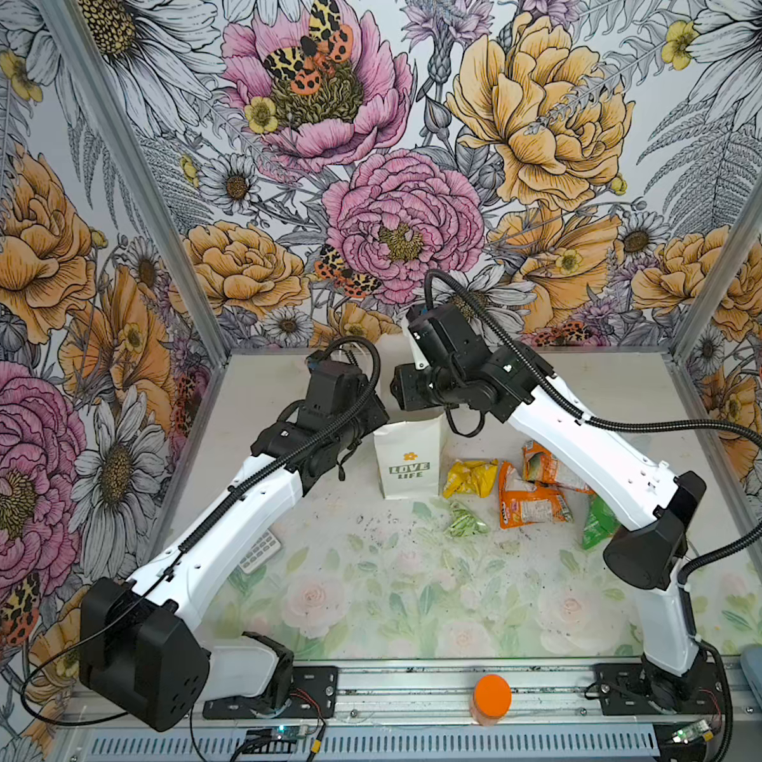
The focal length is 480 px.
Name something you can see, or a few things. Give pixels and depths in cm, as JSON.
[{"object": "yellow snack packet", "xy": [479, 477], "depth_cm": 90.7}, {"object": "white calculator", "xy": [268, 544], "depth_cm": 89.6}, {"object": "small green candy wrapper", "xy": [463, 524], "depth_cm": 89.6}]
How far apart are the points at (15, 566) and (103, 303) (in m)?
0.43
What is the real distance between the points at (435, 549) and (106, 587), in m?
0.58
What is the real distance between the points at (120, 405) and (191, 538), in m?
0.56
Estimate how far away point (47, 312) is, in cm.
70.9
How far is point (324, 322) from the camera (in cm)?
121.5
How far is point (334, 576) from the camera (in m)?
0.88
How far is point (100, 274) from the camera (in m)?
0.83
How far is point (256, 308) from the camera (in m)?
1.18
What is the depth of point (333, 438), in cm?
60.2
